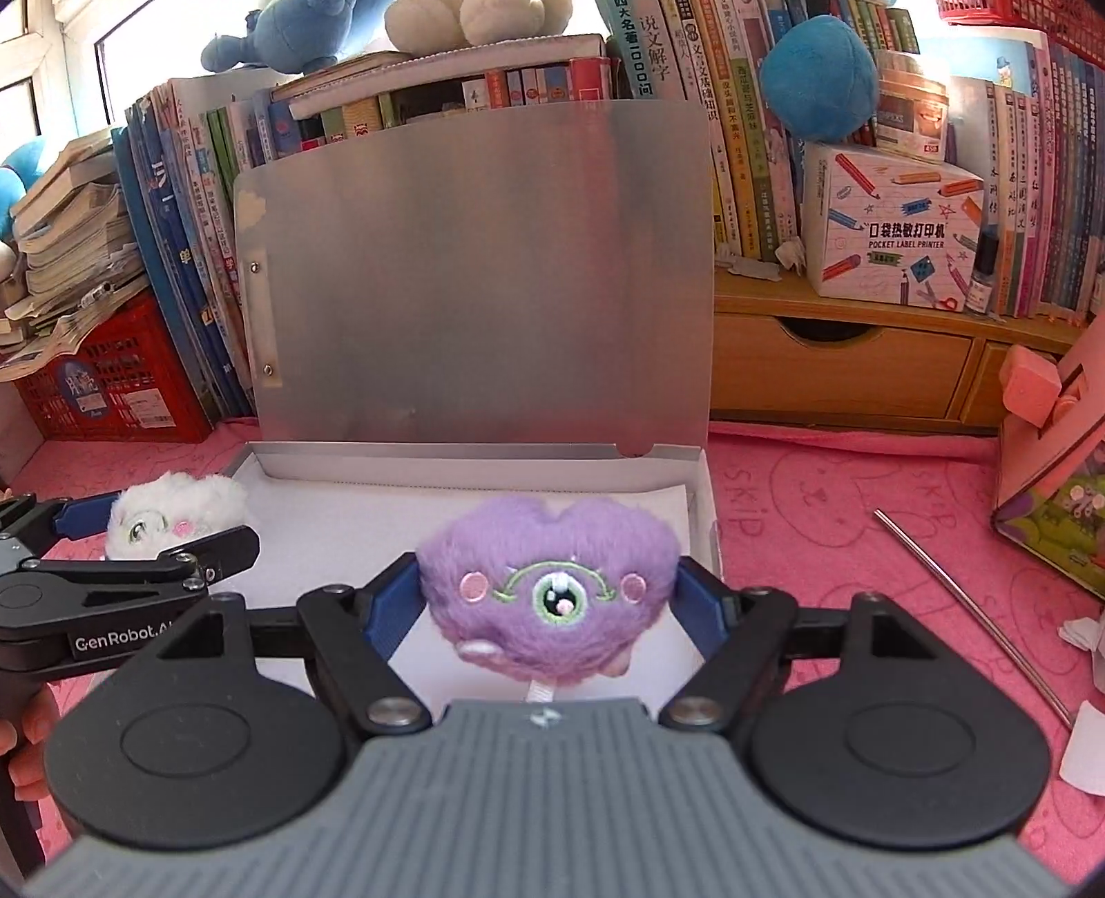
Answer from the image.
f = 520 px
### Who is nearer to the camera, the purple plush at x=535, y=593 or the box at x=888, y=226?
The purple plush is nearer the lens.

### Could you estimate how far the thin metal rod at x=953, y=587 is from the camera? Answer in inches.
8 inches.

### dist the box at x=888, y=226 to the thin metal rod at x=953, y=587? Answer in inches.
My estimate is 9 inches.

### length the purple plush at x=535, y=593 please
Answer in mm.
My estimate is 62 millimetres.

